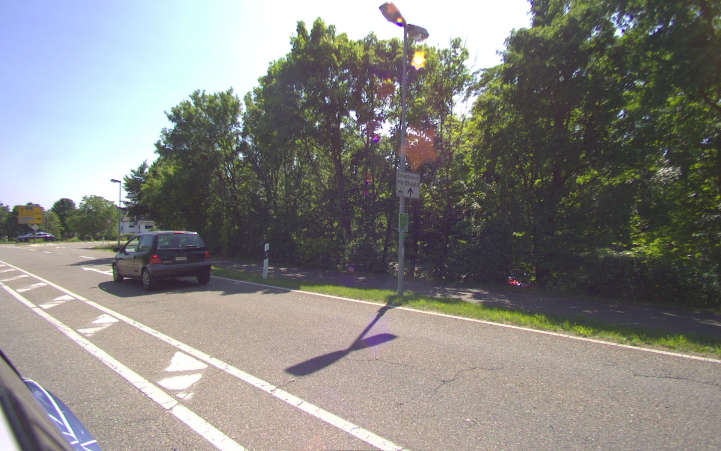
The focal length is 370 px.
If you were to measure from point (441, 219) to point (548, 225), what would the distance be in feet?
14.0

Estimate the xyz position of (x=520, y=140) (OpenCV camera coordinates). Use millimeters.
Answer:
(4487, -2197, 10157)

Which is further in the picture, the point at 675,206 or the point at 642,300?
the point at 642,300

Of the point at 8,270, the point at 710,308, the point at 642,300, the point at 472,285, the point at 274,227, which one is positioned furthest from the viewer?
the point at 274,227

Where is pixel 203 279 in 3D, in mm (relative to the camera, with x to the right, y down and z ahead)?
(-3481, 1229, 8624)

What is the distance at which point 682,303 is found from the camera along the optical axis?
907 cm

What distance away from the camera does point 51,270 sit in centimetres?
1435

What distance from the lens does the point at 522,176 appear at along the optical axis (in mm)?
13584

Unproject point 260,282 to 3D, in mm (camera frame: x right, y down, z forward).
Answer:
(-2604, 1549, 10324)

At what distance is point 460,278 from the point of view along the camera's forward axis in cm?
1358

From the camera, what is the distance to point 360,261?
16075 mm

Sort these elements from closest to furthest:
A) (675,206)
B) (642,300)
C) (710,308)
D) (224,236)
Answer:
(710,308), (675,206), (642,300), (224,236)

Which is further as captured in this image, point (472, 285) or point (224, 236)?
point (224, 236)

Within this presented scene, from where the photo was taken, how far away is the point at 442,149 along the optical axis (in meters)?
14.1

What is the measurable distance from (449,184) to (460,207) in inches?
57.2

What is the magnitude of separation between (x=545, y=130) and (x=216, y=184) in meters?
20.0

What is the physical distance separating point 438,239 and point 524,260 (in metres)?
3.38

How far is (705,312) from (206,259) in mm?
11088

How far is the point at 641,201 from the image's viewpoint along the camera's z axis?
9.54 metres

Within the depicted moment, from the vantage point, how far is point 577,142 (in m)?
9.67

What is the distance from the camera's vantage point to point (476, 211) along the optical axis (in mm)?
13711

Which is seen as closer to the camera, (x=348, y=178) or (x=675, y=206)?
(x=675, y=206)

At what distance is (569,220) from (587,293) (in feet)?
6.74
